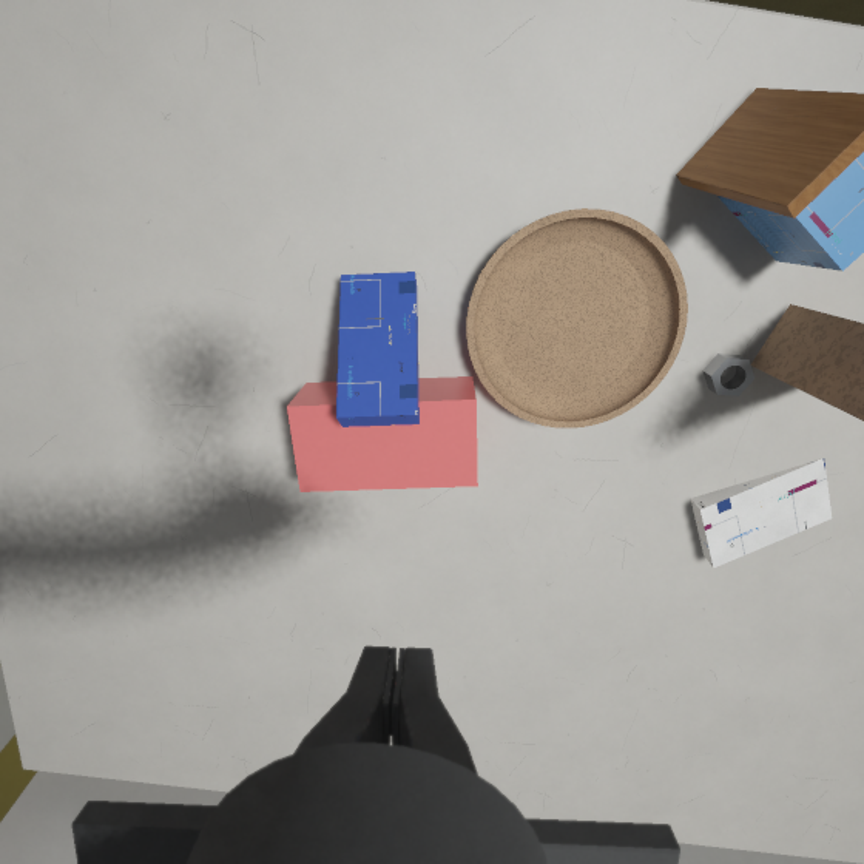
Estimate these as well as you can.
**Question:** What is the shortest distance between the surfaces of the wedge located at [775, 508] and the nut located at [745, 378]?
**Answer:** about 3.0in

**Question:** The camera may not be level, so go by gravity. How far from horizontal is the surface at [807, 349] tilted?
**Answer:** about 90 degrees

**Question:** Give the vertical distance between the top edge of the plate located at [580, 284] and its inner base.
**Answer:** about 0.6in

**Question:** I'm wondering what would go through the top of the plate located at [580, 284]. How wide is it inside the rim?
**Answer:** about 5.2in

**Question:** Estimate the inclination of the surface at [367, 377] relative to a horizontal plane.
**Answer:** about 40 degrees

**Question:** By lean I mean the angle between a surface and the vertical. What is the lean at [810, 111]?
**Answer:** about 18 degrees

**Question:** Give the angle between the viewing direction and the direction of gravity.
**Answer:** about 22 degrees

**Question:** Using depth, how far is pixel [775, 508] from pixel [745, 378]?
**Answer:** about 4.5in

